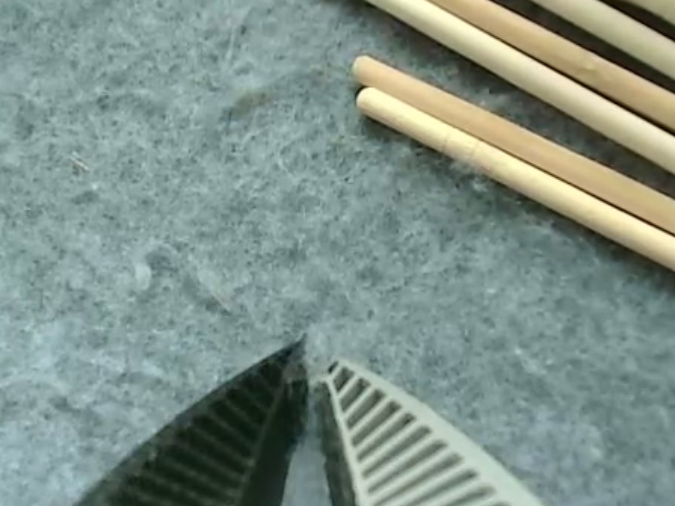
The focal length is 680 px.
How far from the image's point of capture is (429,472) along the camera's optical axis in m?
0.09

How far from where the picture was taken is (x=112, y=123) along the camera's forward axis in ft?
0.50

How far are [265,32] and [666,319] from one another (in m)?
0.10

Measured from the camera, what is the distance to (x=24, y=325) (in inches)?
5.89

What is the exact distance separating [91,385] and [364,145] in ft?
0.26

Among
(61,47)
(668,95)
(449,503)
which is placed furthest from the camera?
(61,47)

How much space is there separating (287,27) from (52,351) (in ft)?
0.29

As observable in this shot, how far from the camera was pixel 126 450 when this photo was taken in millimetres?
144

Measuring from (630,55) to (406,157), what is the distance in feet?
0.16

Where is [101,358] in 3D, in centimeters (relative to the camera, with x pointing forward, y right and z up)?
(14.6, -5.1, -2.3)

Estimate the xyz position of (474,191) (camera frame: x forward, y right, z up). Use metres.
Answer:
(0.140, 0.028, 0.013)

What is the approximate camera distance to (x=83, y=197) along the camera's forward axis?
0.15 metres

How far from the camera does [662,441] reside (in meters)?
0.13

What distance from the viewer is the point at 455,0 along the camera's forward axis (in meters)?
0.14

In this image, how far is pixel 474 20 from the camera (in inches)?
5.51

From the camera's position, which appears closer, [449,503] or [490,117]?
[449,503]

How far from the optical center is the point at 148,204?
149 mm

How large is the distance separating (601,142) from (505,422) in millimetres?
59

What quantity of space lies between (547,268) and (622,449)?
1.46 inches

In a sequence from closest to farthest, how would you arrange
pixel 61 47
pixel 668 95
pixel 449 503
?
pixel 449 503 → pixel 668 95 → pixel 61 47

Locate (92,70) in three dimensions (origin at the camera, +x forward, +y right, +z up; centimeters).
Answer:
(15.4, -5.5, 4.1)

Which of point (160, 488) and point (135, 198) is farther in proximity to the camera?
point (135, 198)
